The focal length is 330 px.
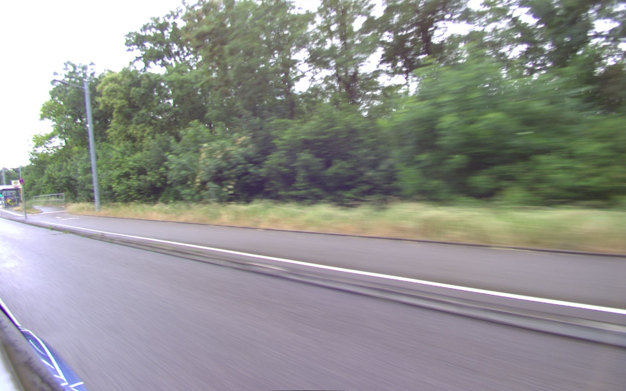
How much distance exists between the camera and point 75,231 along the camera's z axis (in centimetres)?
1377

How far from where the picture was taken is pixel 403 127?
11.1m

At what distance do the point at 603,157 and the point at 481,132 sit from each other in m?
2.70

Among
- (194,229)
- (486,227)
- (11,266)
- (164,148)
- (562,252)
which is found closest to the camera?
(562,252)

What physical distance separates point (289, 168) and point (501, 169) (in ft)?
24.6

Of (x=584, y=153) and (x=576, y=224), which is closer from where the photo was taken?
(x=576, y=224)

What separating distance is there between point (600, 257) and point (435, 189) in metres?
5.81

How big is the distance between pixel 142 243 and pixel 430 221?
313 inches

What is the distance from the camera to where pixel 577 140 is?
8.39 meters

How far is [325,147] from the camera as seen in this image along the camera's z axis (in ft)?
40.4

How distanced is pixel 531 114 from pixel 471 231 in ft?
14.8

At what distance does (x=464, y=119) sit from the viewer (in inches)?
355

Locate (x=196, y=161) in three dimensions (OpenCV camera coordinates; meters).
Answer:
(-5.29, -1.52, 15.34)

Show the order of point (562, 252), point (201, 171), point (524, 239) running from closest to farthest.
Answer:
point (562, 252)
point (524, 239)
point (201, 171)

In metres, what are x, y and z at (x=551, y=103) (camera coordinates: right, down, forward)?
(6.42, -2.33, 8.58)

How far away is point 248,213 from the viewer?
1159 cm

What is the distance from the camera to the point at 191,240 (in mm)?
9222

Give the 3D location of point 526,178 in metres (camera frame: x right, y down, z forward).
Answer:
(5.66, -0.40, 8.44)

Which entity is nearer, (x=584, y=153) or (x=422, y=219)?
(x=422, y=219)

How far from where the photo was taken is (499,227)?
6.50 m

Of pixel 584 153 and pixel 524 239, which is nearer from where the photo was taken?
pixel 524 239

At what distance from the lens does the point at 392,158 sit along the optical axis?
43.4 feet

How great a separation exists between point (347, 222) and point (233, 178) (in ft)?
24.7
